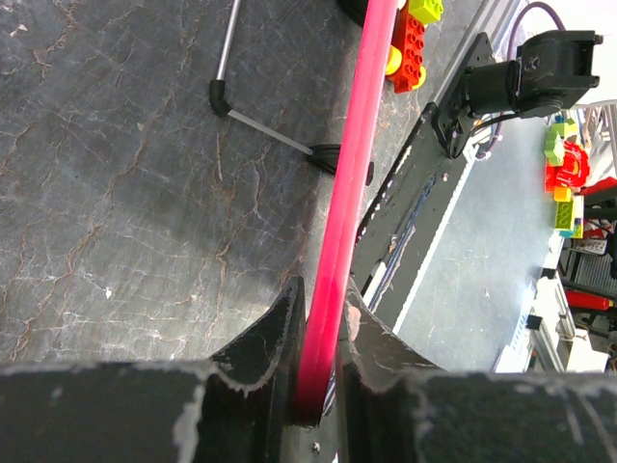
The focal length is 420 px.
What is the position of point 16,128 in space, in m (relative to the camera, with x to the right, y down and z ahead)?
(-0.154, -0.054, 0.224)

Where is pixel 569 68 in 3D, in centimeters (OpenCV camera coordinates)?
(28.4, -17.7, 44.1)

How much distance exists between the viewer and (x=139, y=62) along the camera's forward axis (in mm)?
265

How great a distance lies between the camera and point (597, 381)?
32 mm

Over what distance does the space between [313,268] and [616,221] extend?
428.2 cm

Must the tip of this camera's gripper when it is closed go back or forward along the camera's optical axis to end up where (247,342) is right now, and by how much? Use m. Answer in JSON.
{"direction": "back", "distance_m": 0.060}

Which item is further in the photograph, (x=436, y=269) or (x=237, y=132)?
(x=436, y=269)

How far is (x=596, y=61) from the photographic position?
1.429 ft

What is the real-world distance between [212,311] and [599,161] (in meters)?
1.354

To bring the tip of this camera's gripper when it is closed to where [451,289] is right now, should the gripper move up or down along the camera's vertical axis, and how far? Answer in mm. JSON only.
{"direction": "down", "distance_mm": 61}

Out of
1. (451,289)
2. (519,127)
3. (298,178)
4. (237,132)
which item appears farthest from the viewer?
(519,127)

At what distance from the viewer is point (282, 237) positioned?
35.5 cm

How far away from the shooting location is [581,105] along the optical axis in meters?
0.466

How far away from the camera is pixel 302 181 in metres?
0.367

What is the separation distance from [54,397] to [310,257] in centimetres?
34.6

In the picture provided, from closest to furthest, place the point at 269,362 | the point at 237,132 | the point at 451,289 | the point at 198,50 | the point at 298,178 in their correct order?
the point at 269,362 < the point at 198,50 < the point at 237,132 < the point at 298,178 < the point at 451,289

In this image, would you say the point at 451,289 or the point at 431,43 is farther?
the point at 451,289

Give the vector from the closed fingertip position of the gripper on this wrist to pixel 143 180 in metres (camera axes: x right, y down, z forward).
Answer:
(-0.109, -0.052, 0.122)

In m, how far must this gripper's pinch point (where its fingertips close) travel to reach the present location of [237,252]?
0.185

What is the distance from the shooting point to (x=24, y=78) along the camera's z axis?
225 millimetres

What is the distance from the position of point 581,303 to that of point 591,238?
25.05 inches

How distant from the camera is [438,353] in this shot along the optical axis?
0.548 m

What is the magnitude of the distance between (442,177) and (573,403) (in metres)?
0.523

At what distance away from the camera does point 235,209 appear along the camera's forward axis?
32.1 cm

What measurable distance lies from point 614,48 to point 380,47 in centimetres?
49.1

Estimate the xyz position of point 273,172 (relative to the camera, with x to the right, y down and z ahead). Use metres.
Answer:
(-0.029, -0.049, 0.345)

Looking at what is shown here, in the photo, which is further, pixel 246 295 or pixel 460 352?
pixel 460 352
